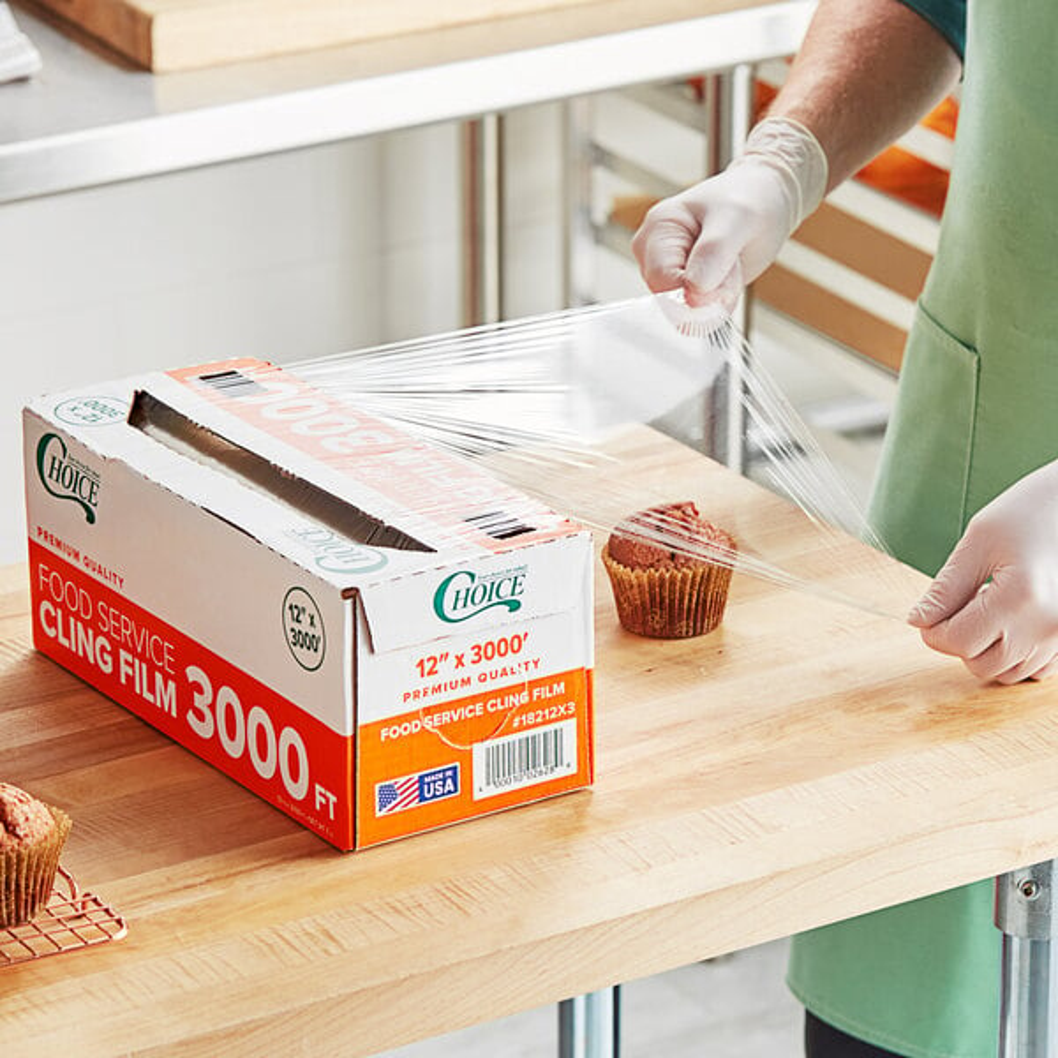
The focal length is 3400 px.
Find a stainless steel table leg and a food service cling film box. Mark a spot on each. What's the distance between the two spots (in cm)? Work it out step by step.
Stainless steel table leg: pixel (720, 156), depth ≈ 296.3 cm
Food service cling film box: pixel (311, 598), depth ≈ 159.0 cm
Gap across the image ≈ 44.8 cm
Depth gap = 296.3 − 159.0 = 137.3 cm
Total distance = √(gap across the image² + depth gap²) = √(44.8² + 137.3²) = 144.4 cm
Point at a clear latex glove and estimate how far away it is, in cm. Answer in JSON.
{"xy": [734, 217], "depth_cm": 206.1}
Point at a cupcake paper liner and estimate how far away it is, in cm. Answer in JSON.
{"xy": [669, 598], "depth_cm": 182.0}
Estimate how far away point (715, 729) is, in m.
1.735
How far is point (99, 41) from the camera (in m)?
2.728
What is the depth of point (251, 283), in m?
3.522
